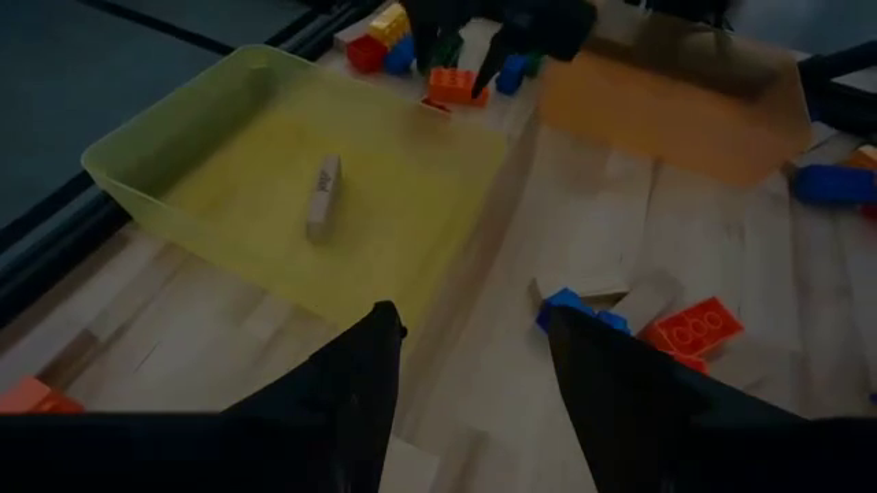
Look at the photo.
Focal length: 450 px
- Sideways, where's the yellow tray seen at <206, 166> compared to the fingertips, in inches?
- 8.6 in left.
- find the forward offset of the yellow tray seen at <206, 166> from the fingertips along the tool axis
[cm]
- 29.3 cm.
